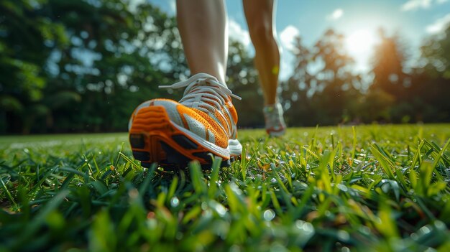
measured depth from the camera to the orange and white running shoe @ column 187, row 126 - 0.469 metres.
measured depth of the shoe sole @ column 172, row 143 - 0.449 metres.
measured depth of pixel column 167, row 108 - 0.458 metres.
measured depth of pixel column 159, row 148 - 0.453 metres.
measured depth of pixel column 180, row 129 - 0.449 metres.
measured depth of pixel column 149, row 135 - 0.444 metres.
